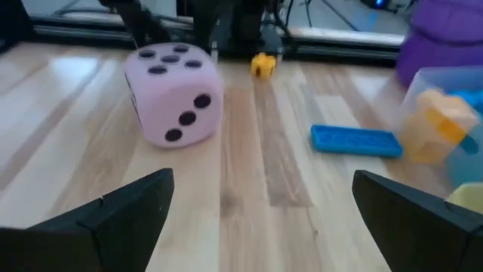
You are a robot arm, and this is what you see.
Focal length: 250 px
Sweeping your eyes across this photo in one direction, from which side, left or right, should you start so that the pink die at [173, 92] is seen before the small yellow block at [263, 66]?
left
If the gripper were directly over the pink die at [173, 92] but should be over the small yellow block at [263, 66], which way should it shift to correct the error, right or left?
right
